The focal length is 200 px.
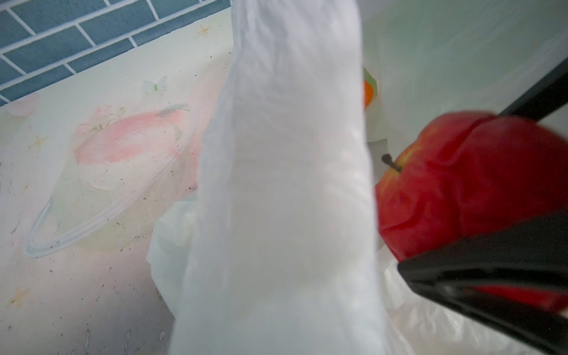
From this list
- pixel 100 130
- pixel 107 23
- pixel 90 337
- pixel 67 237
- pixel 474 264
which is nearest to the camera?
pixel 474 264

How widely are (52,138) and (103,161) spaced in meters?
0.10

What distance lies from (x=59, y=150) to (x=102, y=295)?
225mm

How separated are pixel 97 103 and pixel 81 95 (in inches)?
1.49

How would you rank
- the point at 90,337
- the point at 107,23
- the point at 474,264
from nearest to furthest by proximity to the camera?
the point at 474,264, the point at 90,337, the point at 107,23

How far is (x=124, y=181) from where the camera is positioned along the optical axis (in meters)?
0.28

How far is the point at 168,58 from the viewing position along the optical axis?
0.36m

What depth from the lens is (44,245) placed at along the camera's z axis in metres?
0.25

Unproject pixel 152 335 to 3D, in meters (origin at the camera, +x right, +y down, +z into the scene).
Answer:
(-0.132, 0.140, 0.210)

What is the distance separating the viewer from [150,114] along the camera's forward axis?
12.37 inches

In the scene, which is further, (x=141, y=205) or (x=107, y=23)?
(x=107, y=23)

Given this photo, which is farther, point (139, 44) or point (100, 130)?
point (139, 44)

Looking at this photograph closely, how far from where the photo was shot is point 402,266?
0.07m

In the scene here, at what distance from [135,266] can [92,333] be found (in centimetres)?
7.3

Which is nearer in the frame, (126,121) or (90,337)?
(90,337)

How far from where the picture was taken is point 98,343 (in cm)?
21.0

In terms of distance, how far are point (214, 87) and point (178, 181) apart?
16.2 cm

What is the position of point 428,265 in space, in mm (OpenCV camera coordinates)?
(51, 23, 67)

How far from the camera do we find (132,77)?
34.4 centimetres

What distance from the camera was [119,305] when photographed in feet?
0.73

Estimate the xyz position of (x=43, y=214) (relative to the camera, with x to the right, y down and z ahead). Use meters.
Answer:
(-0.310, 0.026, 0.263)

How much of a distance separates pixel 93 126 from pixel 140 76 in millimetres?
109

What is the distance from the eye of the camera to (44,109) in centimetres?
33.0
